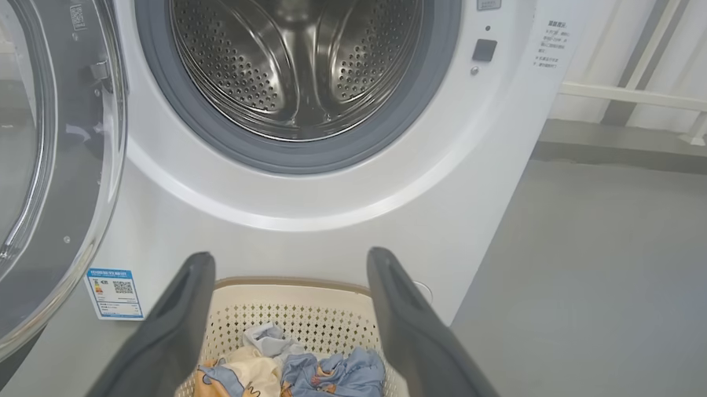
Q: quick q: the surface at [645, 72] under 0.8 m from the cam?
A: Nope.
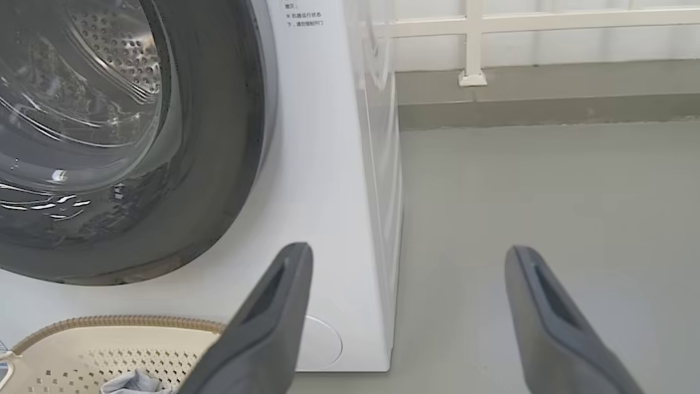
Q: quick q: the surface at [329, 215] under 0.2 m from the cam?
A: Nope.
